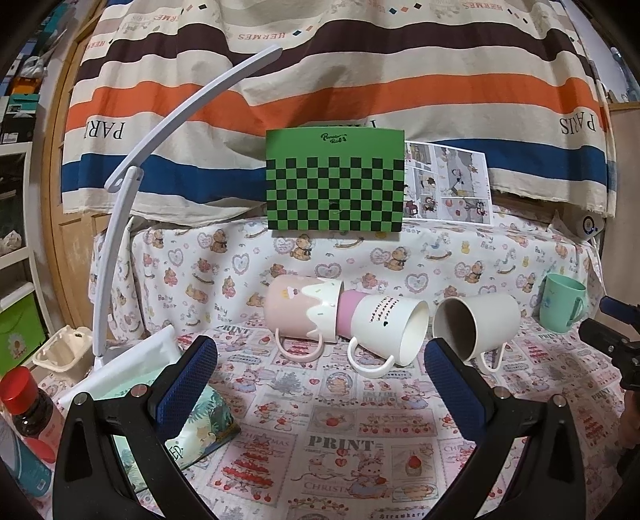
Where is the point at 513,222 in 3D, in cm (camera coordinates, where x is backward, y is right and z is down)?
(-38.9, 40.5, -9.3)

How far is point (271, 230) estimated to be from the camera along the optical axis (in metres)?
0.33

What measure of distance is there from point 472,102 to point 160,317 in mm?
728

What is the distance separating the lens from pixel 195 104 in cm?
17.4

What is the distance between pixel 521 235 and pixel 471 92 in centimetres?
29.9

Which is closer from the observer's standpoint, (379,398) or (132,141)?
(379,398)

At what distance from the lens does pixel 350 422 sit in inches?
7.37

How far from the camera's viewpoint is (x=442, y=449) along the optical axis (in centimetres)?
14.4

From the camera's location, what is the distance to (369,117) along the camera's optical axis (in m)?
0.39

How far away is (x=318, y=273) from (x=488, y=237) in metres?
0.27

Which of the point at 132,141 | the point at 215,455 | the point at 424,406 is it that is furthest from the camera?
the point at 132,141

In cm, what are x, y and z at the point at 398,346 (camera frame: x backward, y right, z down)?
(-23.2, 8.1, 8.0)

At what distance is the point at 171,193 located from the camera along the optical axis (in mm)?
329

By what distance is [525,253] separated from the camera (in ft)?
0.98

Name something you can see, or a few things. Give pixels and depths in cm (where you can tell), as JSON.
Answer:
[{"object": "pink band", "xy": [345, 313]}, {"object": "green checkered box", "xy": [335, 180], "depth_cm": 28.5}, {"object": "comic sheet", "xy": [447, 184], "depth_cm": 39.4}, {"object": "red-capped bottle", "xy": [29, 408]}, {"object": "tissue pack", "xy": [200, 416], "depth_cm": 13.6}, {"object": "egg carton", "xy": [66, 352]}]

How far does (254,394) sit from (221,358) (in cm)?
8.1

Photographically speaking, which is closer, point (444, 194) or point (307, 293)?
point (307, 293)

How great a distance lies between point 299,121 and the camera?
0.34 metres
